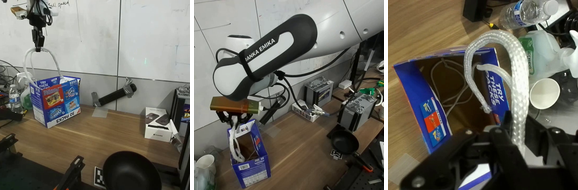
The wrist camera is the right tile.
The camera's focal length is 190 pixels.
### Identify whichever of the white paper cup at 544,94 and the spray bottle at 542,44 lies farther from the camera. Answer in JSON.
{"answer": "white paper cup"}

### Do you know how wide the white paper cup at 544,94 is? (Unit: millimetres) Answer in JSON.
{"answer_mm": 80}

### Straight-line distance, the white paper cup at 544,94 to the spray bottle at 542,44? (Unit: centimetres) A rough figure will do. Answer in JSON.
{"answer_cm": 15}

